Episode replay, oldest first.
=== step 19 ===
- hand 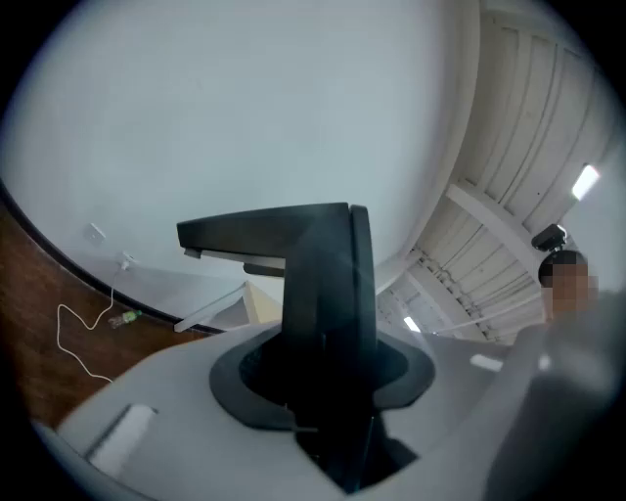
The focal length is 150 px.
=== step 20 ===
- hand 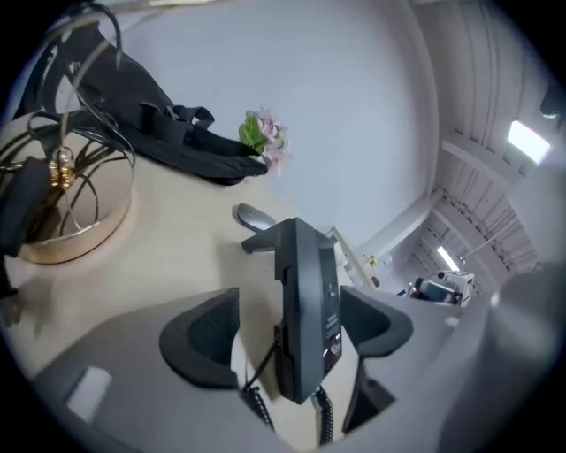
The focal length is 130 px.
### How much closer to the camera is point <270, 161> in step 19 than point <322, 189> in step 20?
0.710 m

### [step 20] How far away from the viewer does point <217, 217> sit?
0.177 m

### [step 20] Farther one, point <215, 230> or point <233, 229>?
Point <233, 229>

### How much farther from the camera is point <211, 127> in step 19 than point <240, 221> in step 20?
0.107 m

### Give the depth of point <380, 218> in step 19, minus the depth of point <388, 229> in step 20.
-0.949 m

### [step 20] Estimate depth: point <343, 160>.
1.040 m

